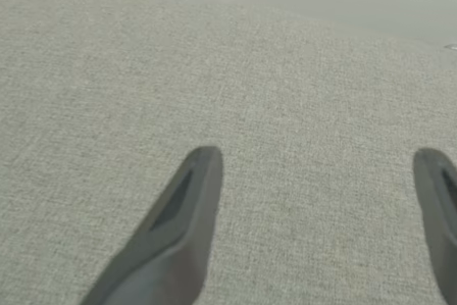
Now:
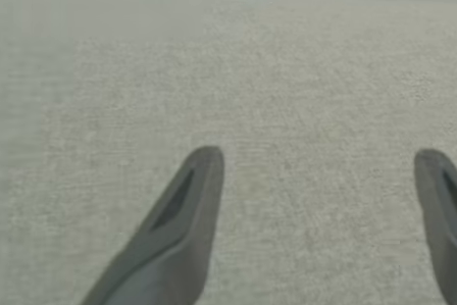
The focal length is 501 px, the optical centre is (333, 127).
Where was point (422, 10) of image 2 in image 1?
out of view
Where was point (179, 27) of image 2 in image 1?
out of view
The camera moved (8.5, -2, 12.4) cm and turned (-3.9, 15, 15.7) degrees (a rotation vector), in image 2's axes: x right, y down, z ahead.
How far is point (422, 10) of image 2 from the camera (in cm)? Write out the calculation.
In image 1: out of view, so can't triangulate
Estimated depth ~ 38.5 cm
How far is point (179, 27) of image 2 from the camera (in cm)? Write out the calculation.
In image 1: out of view, so can't triangulate
Estimated depth ~ 28.8 cm
